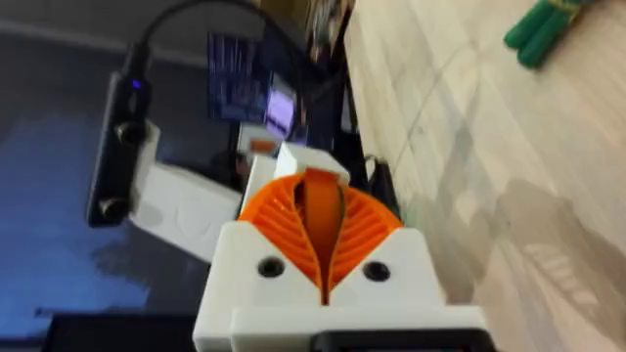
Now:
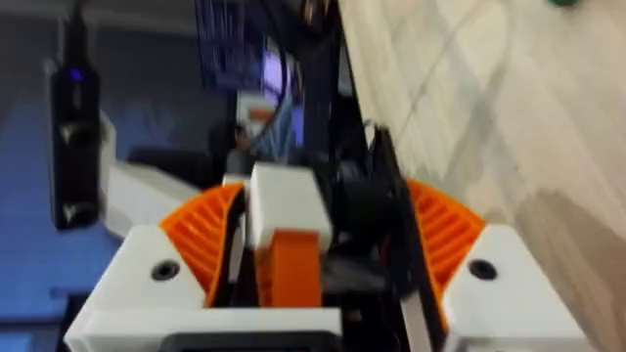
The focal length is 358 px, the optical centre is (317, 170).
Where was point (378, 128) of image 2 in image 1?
[377, 161]
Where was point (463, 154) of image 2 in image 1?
[452, 186]
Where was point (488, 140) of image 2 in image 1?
[474, 175]
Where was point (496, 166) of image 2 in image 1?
[480, 197]
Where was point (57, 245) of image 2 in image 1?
[48, 263]
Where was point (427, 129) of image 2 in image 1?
[422, 164]
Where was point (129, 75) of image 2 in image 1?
hidden
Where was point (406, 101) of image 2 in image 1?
[404, 139]
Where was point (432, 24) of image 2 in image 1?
[429, 75]
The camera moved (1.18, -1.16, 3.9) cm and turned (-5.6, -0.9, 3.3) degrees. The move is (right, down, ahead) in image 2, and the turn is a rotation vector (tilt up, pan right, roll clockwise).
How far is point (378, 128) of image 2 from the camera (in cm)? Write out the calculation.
In image 1: (377, 161)
Lens distortion: small
Corrected for the turn = (377, 161) rotated by (5.6, 0.9, -3.3) degrees = (382, 122)
Shift in y = 122 - 128 = -6 px, too small to triangulate
Depth by eye ≈ 42.7 cm
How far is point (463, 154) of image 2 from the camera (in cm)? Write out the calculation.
In image 1: (452, 186)
Lens distortion: small
Corrected for the turn = (452, 186) rotated by (5.6, 0.9, -3.3) degrees = (458, 143)
Shift in y = 143 - 154 = -11 px
Pixels from centre = 143 - 170 = -27 px
Depth = (focal length × move down - pixels from centre × move ahead) / shift = (358 × (-1.16) - (-27) × 3.9) / (-11) = (-415.28 - (-105.3)) / (-11) = -309.98 / (-11) = 28.2 cm
